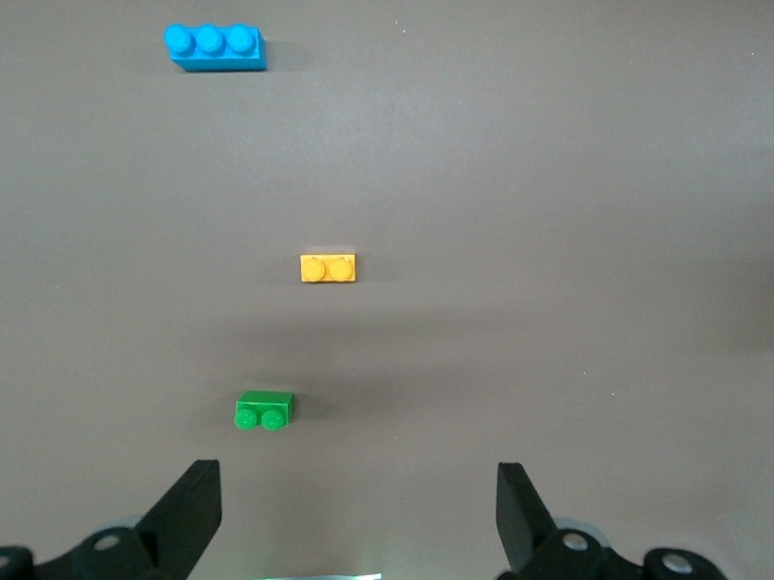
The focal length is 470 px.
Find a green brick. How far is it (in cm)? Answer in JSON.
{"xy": [267, 410], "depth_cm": 56.9}
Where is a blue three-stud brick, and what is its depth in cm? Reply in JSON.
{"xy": [208, 47], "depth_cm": 48.8}
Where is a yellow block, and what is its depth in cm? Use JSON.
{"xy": [318, 266], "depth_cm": 53.7}
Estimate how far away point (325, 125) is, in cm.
55.4
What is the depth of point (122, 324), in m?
0.583
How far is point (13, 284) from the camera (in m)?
0.567
